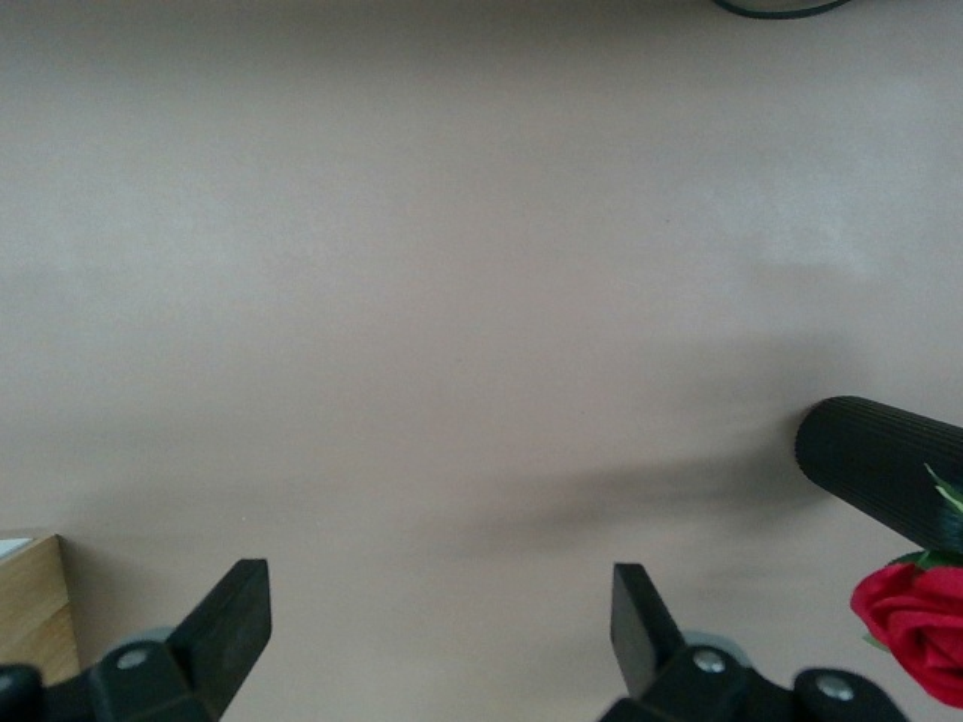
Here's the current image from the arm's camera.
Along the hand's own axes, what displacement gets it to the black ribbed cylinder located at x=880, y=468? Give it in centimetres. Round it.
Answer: right 32 cm / down 6 cm / forward 28 cm
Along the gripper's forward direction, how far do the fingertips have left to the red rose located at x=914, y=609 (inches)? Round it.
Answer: about 3 in
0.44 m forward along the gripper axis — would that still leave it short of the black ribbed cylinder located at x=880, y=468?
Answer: no
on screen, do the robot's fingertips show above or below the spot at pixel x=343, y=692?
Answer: above
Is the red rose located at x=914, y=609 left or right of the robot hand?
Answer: right
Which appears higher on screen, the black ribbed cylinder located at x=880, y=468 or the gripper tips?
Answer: the black ribbed cylinder located at x=880, y=468
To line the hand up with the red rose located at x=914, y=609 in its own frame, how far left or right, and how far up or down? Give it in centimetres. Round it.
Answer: right 19 cm / down 5 cm
